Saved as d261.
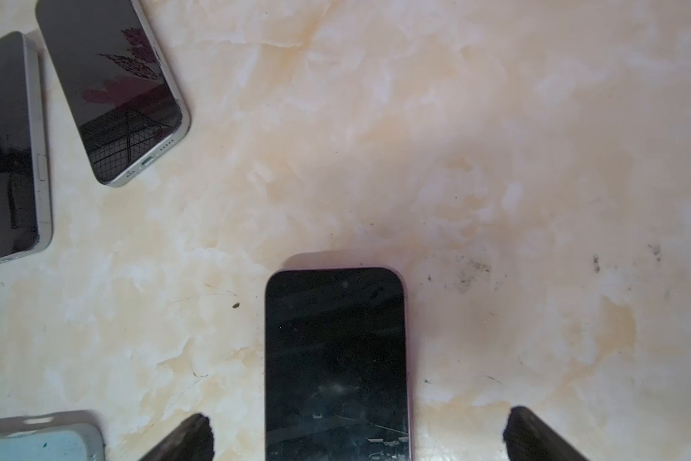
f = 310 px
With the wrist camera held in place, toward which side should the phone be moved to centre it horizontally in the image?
right
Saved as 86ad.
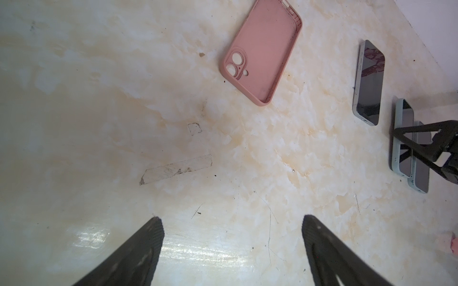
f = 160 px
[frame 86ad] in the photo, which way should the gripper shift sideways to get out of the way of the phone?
left
